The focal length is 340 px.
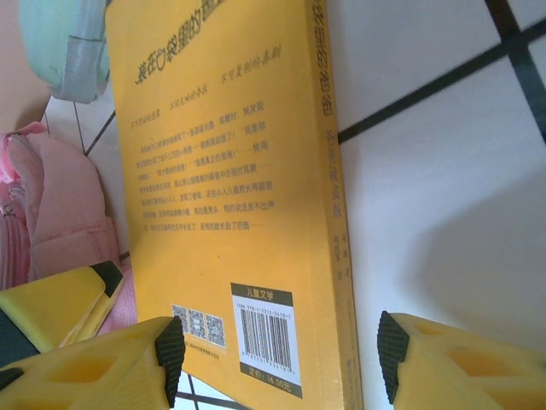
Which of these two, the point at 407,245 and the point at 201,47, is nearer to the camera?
the point at 407,245

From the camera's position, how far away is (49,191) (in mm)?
264

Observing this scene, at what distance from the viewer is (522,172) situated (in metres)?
0.081

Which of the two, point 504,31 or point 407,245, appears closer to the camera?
point 504,31

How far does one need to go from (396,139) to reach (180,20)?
0.368 feet

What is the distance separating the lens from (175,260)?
6.79 inches

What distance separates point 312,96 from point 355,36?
0.082 ft

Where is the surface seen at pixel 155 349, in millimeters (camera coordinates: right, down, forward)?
(-26, 32, 75)

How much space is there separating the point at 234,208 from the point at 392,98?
7.1cm

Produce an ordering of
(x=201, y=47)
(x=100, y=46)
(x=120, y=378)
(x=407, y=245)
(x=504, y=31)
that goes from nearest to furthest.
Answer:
(x=120, y=378) < (x=504, y=31) < (x=407, y=245) < (x=201, y=47) < (x=100, y=46)

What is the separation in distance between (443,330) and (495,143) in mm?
48

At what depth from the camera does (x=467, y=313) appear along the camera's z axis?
93mm

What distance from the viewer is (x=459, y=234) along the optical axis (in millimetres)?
93

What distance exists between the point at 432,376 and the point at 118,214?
0.249 m

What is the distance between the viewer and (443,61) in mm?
92

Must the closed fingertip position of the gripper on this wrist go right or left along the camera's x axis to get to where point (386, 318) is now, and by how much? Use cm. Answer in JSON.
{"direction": "right", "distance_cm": 2.7}

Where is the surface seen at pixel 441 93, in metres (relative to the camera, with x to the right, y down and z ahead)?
(0.047, -0.032, 0.093)

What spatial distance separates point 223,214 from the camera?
0.142 meters

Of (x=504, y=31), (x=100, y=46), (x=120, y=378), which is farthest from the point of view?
(x=100, y=46)

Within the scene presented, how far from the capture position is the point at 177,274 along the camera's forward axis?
0.566 feet

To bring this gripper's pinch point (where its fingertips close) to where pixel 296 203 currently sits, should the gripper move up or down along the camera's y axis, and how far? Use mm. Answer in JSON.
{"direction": "up", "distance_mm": 36}

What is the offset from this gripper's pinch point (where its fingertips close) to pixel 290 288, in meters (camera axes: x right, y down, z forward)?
(0.004, -0.006, 0.026)

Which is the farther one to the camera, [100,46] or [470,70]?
[100,46]

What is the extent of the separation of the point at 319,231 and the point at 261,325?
49 mm

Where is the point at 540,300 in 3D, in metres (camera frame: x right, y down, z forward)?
(0.065, 0.022, 0.081)

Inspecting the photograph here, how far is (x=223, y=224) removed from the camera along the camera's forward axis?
0.465ft

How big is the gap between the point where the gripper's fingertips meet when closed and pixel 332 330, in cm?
2.5
